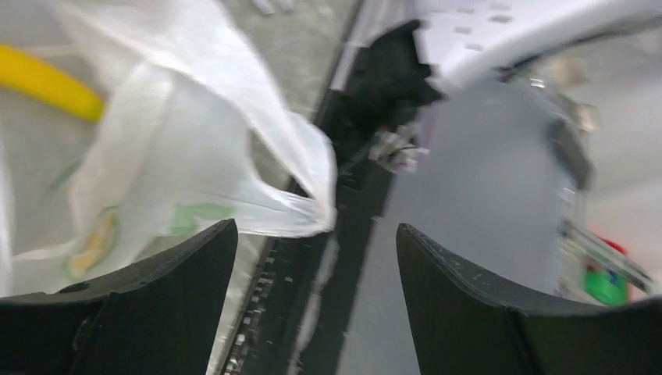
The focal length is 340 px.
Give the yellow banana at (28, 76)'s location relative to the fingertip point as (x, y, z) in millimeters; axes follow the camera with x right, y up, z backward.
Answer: (-242, 111, -125)
